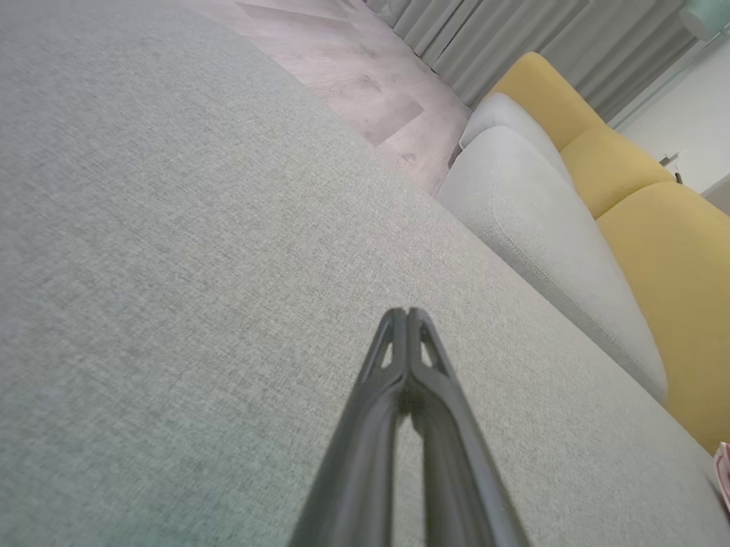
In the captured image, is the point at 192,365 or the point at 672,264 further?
the point at 672,264

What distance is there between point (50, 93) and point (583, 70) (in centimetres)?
375.6

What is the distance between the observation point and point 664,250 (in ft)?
3.414

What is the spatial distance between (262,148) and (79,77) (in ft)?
0.308

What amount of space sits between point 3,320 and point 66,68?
148mm

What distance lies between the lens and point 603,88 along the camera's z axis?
2963mm

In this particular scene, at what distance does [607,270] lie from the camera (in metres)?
0.810

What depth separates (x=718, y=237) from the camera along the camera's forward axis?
0.918m

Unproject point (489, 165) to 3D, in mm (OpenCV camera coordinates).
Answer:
(316, -274, 928)

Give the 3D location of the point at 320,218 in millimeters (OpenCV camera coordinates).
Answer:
(-26, -33, 231)

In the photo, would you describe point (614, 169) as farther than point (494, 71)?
No

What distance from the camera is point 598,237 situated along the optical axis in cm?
101.8

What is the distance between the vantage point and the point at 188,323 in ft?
0.477

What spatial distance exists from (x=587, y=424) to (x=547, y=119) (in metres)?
2.769

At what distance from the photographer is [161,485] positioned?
112 millimetres

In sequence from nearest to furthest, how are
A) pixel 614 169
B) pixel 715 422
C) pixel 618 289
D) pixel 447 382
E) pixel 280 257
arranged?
pixel 447 382, pixel 280 257, pixel 715 422, pixel 618 289, pixel 614 169

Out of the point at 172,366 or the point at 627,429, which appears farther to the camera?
the point at 627,429

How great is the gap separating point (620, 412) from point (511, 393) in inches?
6.85

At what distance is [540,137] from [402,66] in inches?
46.92

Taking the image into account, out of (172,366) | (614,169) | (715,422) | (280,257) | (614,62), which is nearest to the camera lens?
(172,366)

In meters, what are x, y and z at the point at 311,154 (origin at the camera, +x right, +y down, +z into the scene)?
(-0.038, -0.086, 0.278)

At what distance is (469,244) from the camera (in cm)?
36.4

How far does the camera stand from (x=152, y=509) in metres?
0.108
